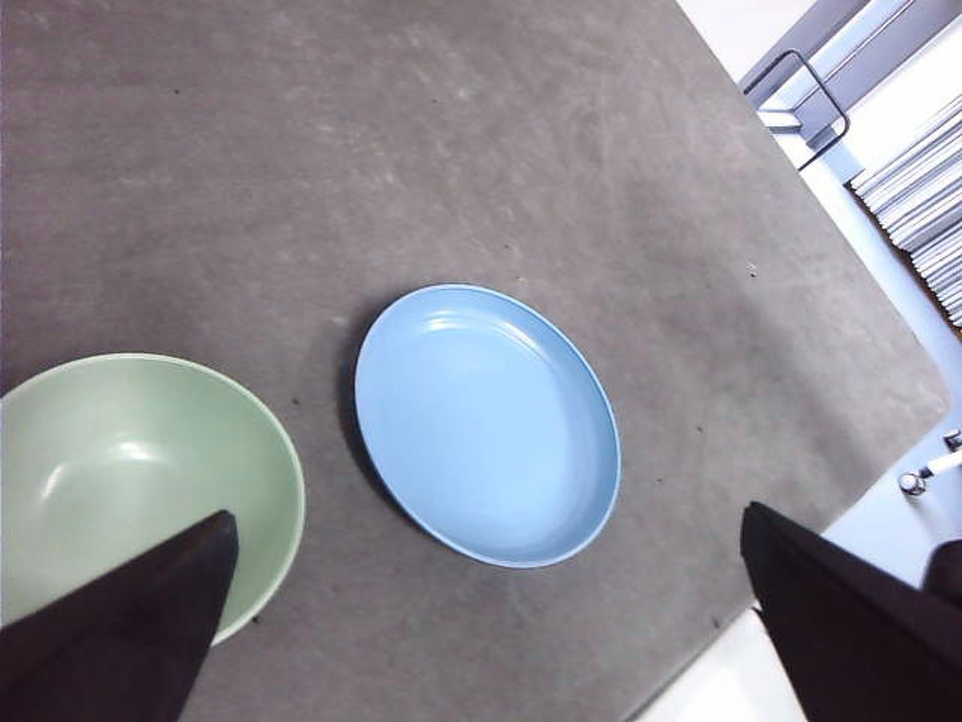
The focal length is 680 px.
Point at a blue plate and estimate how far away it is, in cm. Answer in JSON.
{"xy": [484, 424], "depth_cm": 46.7}
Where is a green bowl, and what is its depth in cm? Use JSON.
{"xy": [128, 467], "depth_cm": 34.0}
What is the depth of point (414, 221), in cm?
53.4
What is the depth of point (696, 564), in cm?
51.3
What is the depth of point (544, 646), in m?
0.41
